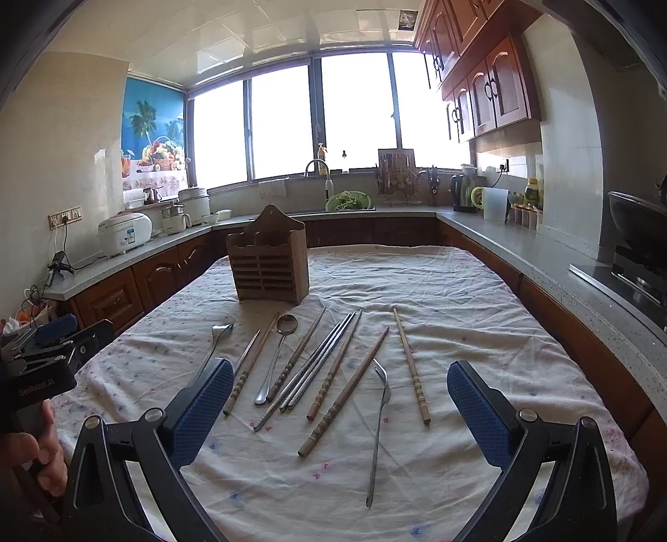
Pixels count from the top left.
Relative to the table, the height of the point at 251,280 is 4 centimeters.
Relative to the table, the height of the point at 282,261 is 8 centimeters.
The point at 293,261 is 8 centimeters above the table.
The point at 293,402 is 0 centimeters above the table.
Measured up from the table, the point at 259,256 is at 9 centimeters.
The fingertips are 12 centimeters off the table.
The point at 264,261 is 8 centimeters above the table.
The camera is 21 centimeters above the table.
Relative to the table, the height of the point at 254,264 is 8 centimeters.
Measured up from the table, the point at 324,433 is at 0 centimeters.
